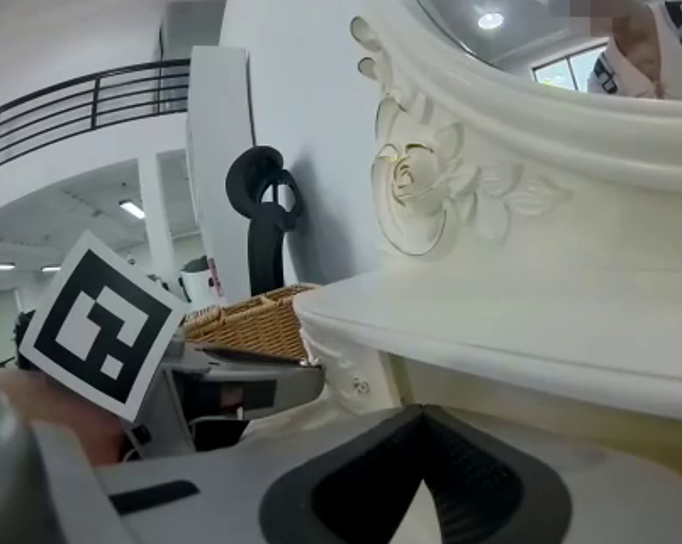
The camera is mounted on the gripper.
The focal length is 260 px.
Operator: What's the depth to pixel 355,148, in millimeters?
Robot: It's about 407 millimeters away.
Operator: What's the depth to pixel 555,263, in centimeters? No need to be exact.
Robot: Roughly 14 centimeters from the viewpoint.
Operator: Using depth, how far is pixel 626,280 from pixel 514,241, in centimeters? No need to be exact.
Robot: Around 9 centimeters.
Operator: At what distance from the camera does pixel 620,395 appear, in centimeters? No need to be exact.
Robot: Its depth is about 4 centimeters.
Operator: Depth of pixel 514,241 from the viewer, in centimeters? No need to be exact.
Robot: Close to 17 centimeters.
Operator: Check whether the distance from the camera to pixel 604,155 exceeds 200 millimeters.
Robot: No
